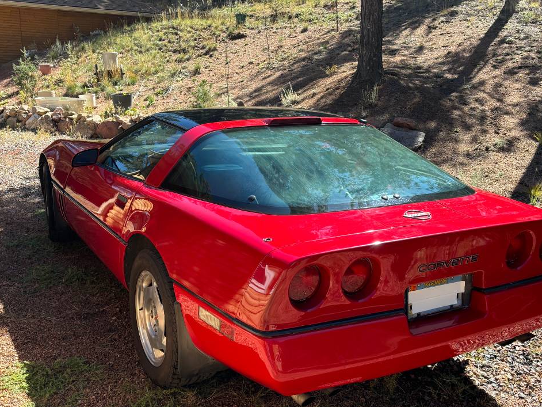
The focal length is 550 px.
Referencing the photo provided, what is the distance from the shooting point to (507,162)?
7.56m

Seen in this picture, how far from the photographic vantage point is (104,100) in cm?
1489

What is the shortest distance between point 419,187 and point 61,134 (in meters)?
10.3

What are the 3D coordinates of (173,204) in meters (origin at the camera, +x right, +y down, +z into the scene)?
(-0.50, 0.00, 2.81)

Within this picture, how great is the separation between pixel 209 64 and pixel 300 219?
15.5 m

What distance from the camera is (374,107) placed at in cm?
961

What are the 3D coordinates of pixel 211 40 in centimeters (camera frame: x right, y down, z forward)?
(-210, -576, 1957)

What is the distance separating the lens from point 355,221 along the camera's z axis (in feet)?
7.91

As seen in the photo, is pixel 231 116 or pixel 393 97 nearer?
pixel 231 116

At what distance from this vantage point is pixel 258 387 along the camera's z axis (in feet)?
9.91

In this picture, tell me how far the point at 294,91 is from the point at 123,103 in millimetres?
4192

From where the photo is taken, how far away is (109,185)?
11.9ft

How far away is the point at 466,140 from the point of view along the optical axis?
8.40 m

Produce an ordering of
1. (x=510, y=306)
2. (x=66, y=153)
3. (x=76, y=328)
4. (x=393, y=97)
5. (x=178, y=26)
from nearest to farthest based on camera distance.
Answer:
(x=510, y=306) → (x=76, y=328) → (x=66, y=153) → (x=393, y=97) → (x=178, y=26)

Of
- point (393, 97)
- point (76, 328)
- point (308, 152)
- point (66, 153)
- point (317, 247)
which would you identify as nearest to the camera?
point (317, 247)

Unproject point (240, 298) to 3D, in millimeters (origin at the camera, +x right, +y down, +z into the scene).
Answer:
(-124, 383, 2215)

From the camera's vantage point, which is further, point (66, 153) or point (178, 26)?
point (178, 26)

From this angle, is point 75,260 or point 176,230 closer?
point 176,230

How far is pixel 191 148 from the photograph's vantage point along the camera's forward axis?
3.09 meters

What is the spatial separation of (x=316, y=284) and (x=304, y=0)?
76.3 ft

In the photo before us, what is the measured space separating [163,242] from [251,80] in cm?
1192

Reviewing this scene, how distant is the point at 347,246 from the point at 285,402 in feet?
3.85

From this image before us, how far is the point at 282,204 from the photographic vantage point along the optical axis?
2.56 metres
